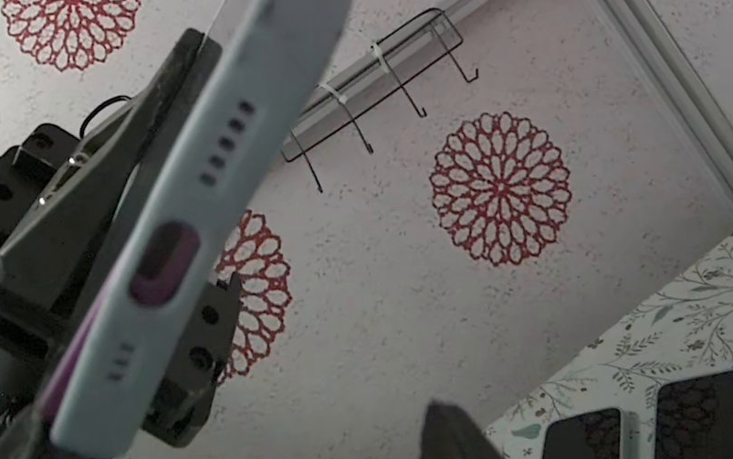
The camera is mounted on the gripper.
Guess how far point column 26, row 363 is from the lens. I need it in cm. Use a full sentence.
From the viewpoint of this photo, point column 26, row 363 is 18.6 cm away.
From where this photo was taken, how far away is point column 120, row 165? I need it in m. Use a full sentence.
Point column 120, row 165 has a depth from the camera of 0.157 m.
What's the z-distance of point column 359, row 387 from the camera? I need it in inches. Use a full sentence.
The depth of point column 359, row 387 is 30.7 in.
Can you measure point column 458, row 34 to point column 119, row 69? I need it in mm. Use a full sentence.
The actual distance between point column 458, row 34 and point column 119, row 69 is close to 410 mm.
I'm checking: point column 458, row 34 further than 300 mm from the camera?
yes
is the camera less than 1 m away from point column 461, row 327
yes
